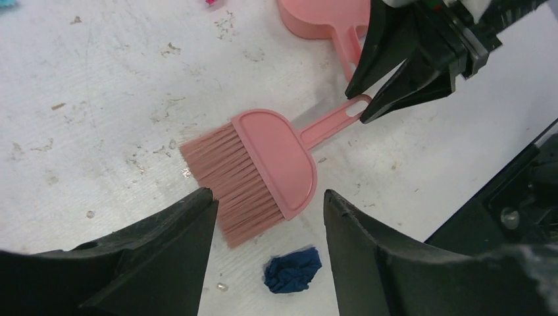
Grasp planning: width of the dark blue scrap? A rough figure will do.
Roughly 0.04 m.

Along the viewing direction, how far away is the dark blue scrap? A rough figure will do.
Roughly 0.29 m.

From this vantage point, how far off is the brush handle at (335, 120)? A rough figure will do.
Roughly 0.28 m.

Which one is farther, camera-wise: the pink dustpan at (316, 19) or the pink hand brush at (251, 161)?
The pink dustpan.

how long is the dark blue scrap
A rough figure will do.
Roughly 0.06 m.

